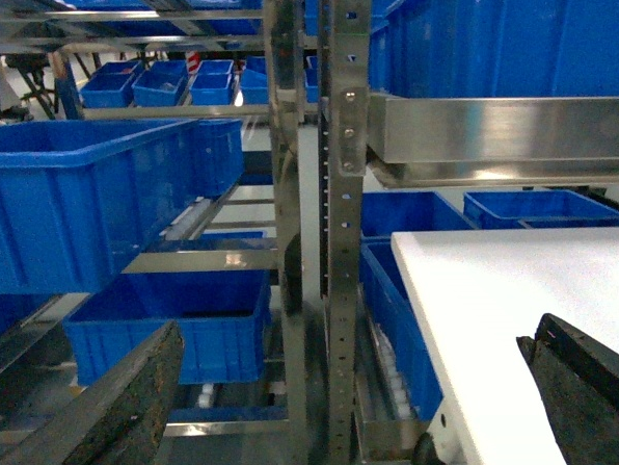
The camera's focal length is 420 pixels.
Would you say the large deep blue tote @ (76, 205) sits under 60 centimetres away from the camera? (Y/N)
Y.
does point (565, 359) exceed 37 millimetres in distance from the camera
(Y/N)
Y.
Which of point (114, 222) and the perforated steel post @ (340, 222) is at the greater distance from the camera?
perforated steel post @ (340, 222)
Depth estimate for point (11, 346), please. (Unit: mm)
1176
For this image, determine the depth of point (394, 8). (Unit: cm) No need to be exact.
76
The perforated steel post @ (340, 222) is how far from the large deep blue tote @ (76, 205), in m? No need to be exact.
0.37
